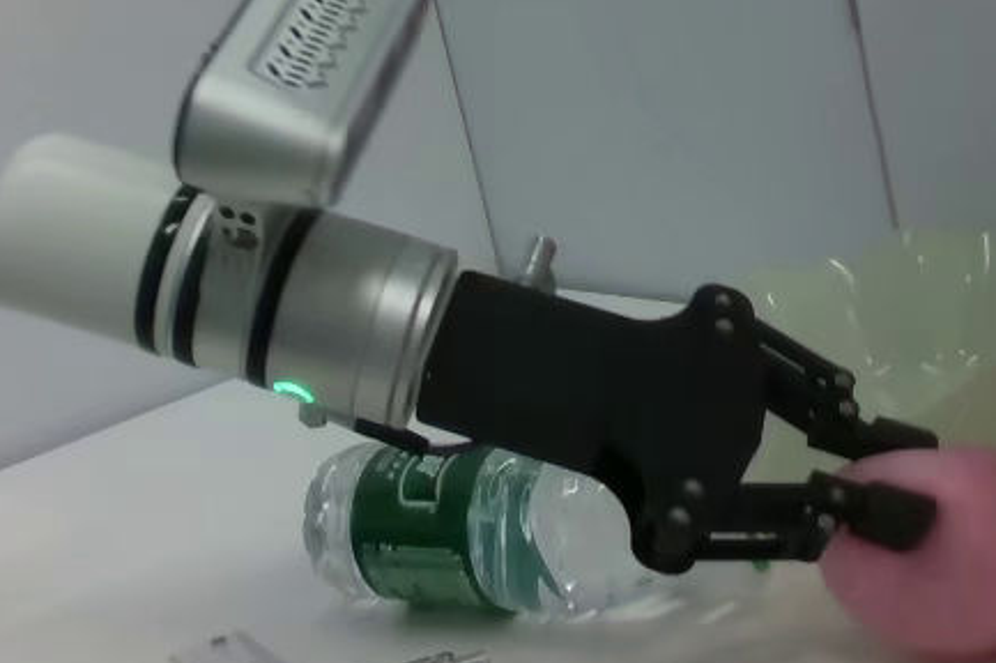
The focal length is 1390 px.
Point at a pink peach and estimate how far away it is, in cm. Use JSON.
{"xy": [948, 551], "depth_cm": 39.3}
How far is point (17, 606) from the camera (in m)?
0.639
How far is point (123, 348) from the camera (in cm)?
90.6
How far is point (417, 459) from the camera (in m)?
0.518
